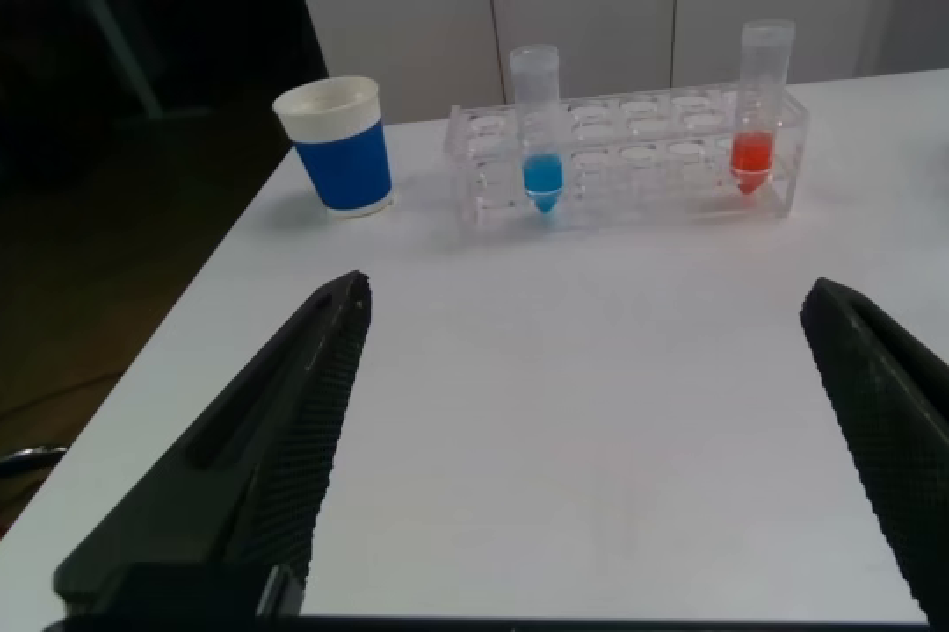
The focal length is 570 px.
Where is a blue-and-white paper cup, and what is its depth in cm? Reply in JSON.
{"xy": [329, 114], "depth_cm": 40.0}
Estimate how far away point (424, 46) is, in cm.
119.3
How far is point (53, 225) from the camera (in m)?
2.194
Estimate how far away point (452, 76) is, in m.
1.269
